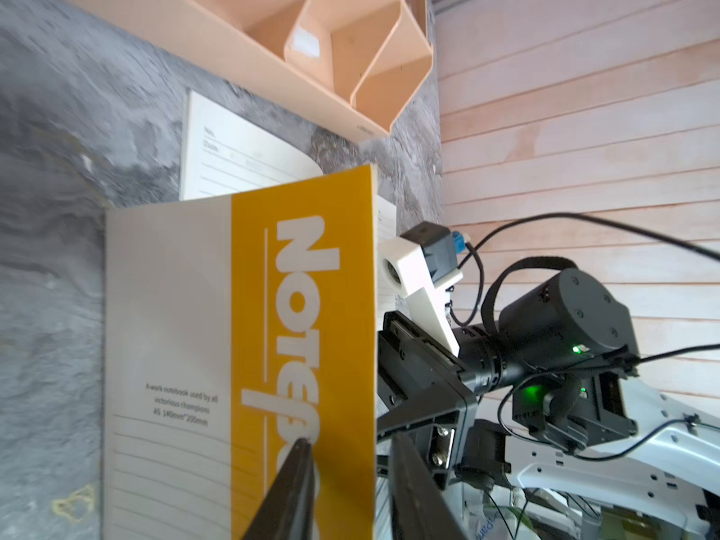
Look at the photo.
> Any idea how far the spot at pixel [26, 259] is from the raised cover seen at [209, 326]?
8.3 centimeters.
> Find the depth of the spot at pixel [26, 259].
11.9 centimeters.
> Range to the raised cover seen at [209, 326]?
11.1 centimeters.
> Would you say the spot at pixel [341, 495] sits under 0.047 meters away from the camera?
No.
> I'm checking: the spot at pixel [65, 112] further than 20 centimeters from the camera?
No.
